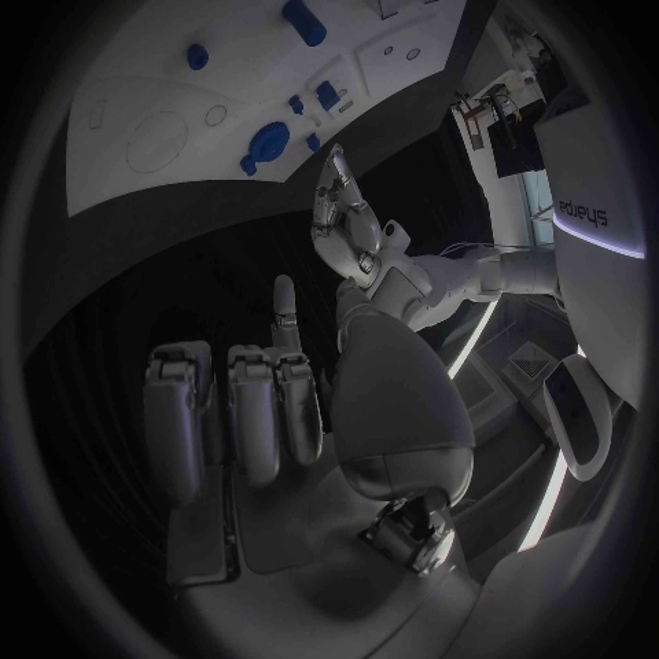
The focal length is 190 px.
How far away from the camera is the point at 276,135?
188 millimetres

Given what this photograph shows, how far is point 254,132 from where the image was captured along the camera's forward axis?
173mm

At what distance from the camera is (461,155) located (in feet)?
3.283

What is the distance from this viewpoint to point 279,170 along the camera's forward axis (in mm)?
305

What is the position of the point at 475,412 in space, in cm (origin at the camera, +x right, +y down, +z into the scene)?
(178.5, 79.5, 166.5)

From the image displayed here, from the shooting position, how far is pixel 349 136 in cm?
31.7

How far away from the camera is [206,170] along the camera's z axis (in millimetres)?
176

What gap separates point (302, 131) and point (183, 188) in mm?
191

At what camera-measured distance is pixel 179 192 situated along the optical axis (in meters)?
0.173

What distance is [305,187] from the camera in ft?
1.562

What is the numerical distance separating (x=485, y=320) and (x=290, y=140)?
8.857ft

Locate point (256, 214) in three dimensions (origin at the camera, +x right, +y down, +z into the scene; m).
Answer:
(-0.183, -0.243, 0.434)

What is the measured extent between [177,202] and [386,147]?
1.996 feet

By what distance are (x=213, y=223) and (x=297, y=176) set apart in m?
0.211

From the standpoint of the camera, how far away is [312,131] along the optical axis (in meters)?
0.239

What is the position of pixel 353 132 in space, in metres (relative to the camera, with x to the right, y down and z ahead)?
(0.062, -0.339, 0.308)
